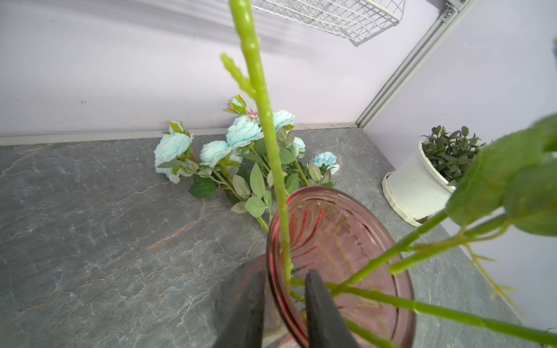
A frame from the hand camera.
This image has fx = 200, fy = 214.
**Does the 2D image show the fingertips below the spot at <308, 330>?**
No

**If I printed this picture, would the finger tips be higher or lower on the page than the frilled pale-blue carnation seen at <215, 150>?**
Lower

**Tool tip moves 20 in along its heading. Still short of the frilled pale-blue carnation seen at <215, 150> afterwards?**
No

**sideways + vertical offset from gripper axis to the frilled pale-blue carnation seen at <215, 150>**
Left: 11.0 cm, down: 3.2 cm

